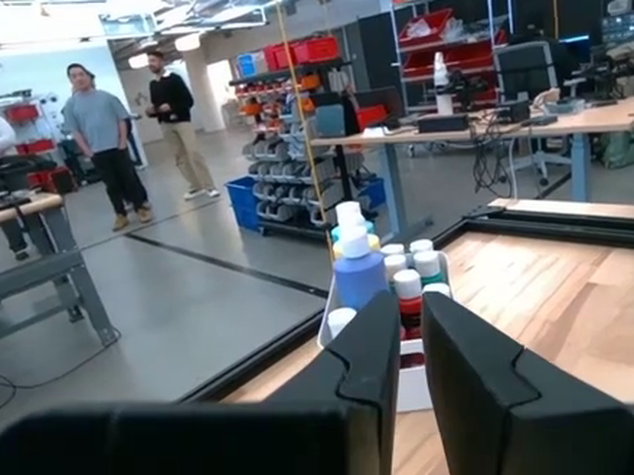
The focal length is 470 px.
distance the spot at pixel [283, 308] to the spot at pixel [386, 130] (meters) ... 1.2
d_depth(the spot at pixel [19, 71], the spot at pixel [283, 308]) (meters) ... 2.4
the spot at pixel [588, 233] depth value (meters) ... 0.7
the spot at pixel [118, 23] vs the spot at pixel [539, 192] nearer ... spot at pixel [539, 192]
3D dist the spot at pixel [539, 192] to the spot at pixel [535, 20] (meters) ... 2.0
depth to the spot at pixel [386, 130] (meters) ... 2.7
